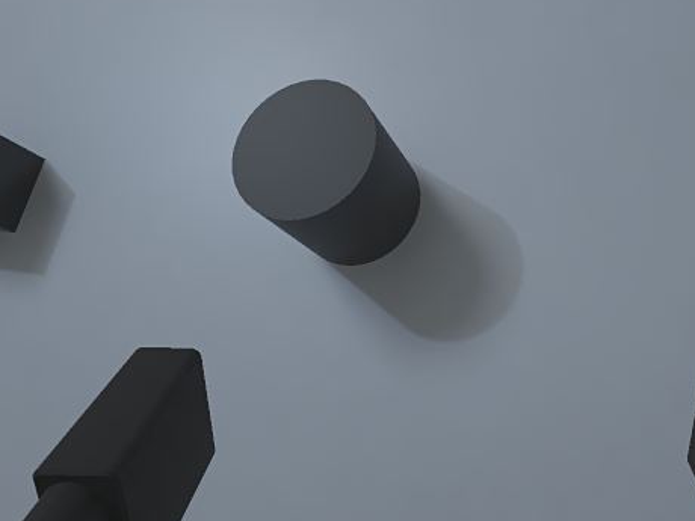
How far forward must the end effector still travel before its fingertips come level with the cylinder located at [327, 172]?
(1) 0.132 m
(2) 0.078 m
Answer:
(2) 0.078 m
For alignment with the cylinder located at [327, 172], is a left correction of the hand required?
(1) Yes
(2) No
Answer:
(1) Yes
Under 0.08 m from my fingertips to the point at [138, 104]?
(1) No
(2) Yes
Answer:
(1) No
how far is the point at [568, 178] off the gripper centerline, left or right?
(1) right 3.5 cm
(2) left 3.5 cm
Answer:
(1) right 3.5 cm
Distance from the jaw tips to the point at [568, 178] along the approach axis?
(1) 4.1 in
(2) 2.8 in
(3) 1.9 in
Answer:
(1) 4.1 in
